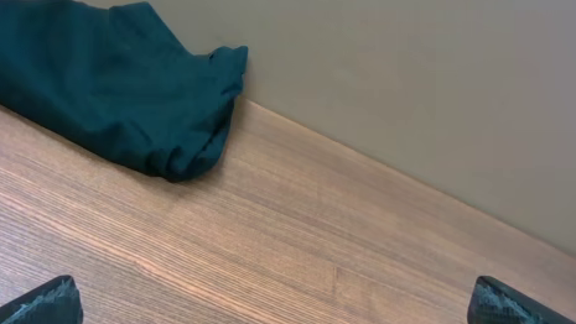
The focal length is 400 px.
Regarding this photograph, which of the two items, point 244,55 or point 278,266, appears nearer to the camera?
point 278,266

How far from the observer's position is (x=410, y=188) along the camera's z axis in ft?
2.039

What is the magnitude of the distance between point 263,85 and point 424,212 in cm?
29.9

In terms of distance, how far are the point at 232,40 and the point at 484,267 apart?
0.463m

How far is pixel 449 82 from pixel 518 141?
5.69 inches

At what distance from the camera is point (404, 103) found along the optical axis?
0.595 meters

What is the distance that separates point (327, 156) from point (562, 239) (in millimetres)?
434

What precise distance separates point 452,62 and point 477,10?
0.072 m

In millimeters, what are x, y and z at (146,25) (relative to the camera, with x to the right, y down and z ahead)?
(-197, -190, 549)

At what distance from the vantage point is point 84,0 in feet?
1.911

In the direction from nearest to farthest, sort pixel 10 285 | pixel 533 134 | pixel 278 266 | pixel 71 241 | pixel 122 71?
pixel 10 285 < pixel 71 241 < pixel 278 266 < pixel 122 71 < pixel 533 134

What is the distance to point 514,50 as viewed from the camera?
21.00 inches

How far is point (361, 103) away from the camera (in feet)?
1.984

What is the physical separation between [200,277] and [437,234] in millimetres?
349

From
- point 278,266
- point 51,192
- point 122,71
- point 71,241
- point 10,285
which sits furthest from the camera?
point 122,71

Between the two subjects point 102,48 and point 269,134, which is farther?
point 269,134

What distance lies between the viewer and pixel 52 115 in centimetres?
35.4

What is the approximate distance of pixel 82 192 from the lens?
1.071 feet

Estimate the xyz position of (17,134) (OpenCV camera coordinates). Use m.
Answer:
(-0.240, -0.025, 0.348)

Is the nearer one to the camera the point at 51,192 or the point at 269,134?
the point at 51,192

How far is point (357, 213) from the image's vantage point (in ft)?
1.608

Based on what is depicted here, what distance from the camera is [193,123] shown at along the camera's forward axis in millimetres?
394

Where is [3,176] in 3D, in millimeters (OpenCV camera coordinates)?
(-221, 11, 304)
